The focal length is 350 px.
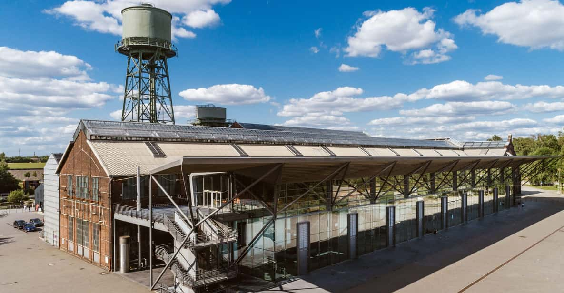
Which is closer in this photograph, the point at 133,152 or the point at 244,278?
the point at 244,278

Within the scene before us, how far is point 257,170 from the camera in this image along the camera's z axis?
25.6 meters

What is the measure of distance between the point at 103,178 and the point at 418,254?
2956cm

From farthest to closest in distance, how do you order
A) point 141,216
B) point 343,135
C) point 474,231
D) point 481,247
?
point 343,135 → point 474,231 → point 481,247 → point 141,216

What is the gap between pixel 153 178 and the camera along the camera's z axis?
22672mm

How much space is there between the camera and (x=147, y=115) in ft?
171

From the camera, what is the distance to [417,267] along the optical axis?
96.7 feet

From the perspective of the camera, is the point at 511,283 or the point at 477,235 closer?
the point at 511,283

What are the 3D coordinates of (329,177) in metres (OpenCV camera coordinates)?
(4.12, 2.66, 30.50)

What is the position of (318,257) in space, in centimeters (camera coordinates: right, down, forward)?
(313, 949, 3011)

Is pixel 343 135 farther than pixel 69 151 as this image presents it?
Yes

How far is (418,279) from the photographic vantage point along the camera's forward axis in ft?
86.7

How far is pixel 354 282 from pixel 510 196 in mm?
53869

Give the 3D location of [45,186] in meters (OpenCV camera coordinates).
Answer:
(-30.28, 5.16, 45.22)

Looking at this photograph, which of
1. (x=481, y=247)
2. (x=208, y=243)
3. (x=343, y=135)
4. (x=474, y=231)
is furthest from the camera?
(x=343, y=135)

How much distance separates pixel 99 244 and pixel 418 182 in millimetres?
33937

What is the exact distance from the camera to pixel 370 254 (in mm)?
33812

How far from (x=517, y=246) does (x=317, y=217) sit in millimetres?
21680

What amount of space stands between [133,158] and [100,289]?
1132 cm

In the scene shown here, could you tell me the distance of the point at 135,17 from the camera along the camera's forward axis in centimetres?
5056

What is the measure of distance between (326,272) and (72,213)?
2659cm

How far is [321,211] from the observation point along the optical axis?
3164cm

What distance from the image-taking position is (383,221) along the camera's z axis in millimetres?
36656
